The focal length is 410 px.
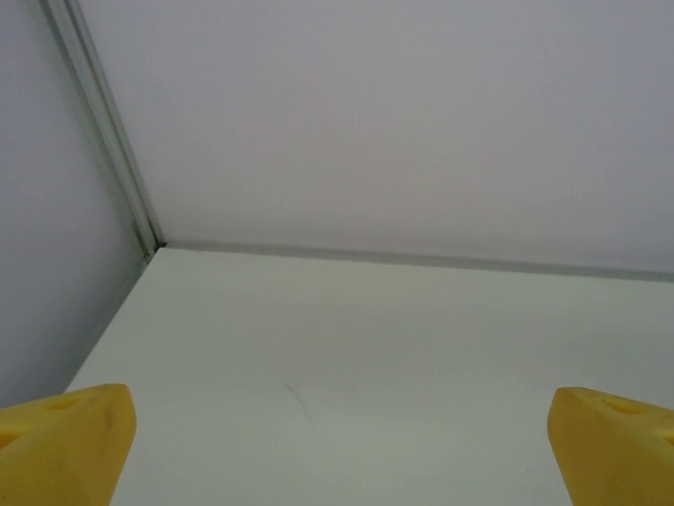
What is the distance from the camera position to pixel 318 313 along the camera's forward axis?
0.492m

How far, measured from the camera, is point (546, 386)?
0.418m

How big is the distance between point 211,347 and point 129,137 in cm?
29.5

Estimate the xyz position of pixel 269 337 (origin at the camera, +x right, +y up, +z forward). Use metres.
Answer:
(-0.073, -0.096, 0.467)

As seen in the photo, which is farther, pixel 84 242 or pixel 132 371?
pixel 84 242

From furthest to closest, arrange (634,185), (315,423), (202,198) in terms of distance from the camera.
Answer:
(202,198) → (634,185) → (315,423)

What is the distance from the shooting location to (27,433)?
69 mm

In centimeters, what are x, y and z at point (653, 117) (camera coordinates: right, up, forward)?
(33.8, 14.3, 43.2)

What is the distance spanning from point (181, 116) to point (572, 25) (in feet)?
1.417

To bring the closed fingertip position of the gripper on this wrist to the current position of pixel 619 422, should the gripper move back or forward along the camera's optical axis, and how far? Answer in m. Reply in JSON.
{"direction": "back", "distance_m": 0.022}

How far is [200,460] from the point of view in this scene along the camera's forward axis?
1.202 ft

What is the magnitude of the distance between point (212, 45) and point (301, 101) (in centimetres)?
11.2

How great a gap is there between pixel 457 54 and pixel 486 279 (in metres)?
0.272

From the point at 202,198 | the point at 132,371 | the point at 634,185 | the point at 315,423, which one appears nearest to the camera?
the point at 315,423

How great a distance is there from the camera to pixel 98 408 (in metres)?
0.082

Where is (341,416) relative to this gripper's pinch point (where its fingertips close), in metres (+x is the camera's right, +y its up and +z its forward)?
(0.006, -0.123, 0.303)

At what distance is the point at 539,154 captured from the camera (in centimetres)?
47.6

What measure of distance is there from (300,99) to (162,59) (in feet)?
0.530

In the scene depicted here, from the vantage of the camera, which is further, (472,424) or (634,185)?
(634,185)

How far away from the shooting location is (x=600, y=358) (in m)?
0.442

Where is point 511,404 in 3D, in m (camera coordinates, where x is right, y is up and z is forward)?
(0.175, -0.149, 0.404)

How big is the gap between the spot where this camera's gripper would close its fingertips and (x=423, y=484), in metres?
0.313

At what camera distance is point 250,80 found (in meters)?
0.464

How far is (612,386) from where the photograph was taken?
417 mm

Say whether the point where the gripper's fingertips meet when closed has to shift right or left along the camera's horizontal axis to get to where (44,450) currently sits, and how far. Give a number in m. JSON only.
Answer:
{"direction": "left", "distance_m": 0.050}

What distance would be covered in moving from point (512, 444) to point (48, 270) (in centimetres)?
51.5

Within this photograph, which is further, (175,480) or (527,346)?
(527,346)
